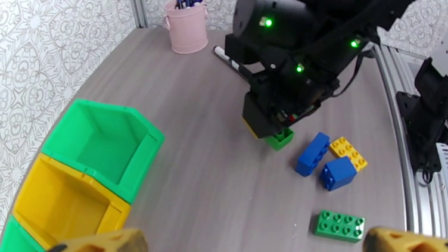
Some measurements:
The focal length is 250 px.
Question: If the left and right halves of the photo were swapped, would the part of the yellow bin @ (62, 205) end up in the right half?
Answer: yes

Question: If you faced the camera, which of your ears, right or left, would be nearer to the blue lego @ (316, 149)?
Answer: left

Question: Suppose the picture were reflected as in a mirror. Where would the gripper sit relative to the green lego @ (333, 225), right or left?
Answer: right

